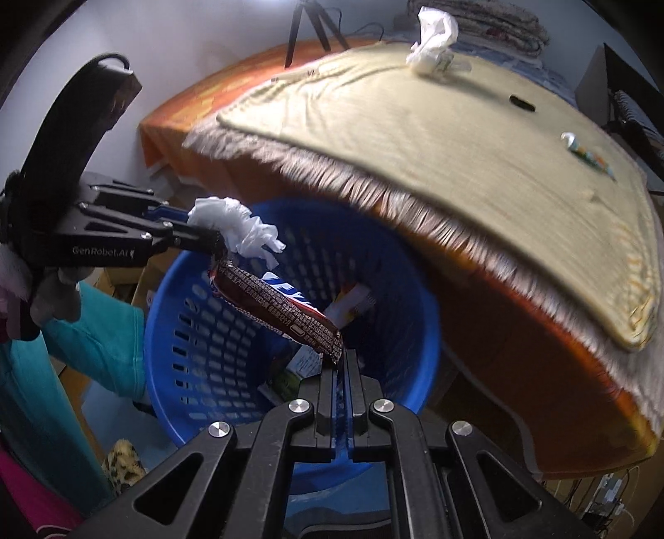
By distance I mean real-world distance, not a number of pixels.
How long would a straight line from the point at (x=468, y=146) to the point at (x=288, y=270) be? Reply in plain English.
0.252 m

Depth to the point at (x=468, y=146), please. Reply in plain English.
0.165 m.

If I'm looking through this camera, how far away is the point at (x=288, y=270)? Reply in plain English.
Estimated at 0.325 m.

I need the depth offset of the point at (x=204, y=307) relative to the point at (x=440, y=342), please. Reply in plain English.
Around 0.108 m deeper.

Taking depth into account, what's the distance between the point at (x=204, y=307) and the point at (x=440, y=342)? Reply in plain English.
Roughly 0.246 m in a straight line.

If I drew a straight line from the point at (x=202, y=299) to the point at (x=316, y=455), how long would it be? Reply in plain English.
0.244 m

